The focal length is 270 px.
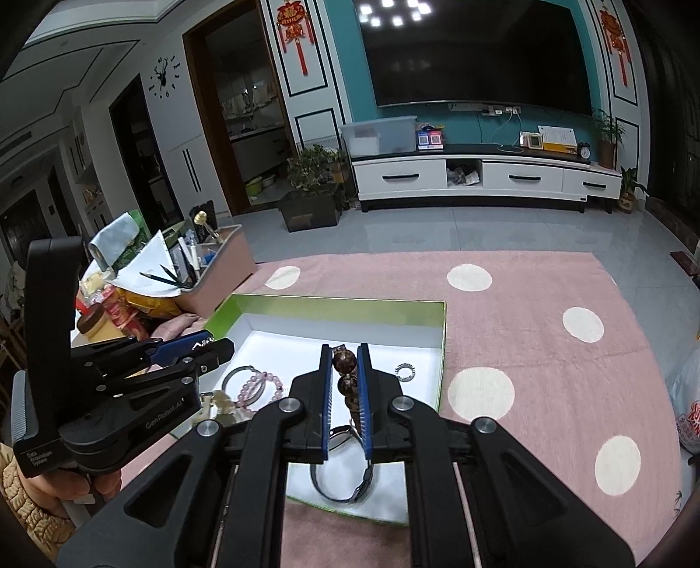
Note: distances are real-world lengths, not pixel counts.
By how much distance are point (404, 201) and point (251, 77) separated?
333.3cm

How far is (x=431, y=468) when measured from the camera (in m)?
0.048

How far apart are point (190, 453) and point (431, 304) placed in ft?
0.806

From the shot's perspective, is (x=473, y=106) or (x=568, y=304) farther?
(x=473, y=106)

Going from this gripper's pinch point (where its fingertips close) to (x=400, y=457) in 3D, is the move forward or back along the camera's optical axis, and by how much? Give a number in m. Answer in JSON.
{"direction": "back", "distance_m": 0.068}

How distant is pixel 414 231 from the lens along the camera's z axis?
1.508 metres

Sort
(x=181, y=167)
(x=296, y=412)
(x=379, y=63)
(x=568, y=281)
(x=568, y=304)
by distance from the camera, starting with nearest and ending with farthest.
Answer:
(x=296, y=412), (x=568, y=304), (x=568, y=281), (x=379, y=63), (x=181, y=167)

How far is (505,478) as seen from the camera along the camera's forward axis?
0.041 metres

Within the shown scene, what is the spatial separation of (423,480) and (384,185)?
1.786 meters

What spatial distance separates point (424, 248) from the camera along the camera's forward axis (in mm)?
1342

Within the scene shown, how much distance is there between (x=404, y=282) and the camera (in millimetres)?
416

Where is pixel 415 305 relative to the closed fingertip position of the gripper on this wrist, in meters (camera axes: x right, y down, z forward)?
(0.069, -0.015, 0.138)

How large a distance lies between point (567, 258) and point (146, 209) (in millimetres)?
4289

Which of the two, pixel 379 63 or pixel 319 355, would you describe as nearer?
pixel 319 355

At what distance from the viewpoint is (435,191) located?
1.609 metres

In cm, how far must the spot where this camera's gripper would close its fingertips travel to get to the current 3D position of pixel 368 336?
18.9

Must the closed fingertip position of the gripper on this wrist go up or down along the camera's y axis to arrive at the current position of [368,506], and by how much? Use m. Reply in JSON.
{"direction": "down", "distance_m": 0.152}

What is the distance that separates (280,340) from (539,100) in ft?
6.983

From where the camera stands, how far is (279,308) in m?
0.334

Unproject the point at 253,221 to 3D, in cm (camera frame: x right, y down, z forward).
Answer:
(-82.2, -55.8, 226.5)

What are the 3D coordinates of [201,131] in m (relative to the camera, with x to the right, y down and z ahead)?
(-1.396, -1.474, 2.021)

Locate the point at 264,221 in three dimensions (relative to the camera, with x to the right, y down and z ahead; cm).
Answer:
(-70.6, -53.8, 220.6)

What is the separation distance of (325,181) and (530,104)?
1.648 metres

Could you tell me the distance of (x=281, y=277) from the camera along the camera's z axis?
49.6cm

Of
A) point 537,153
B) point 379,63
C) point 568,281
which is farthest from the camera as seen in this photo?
point 379,63

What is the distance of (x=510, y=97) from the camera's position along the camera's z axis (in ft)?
4.088

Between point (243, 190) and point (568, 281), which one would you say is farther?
point (243, 190)
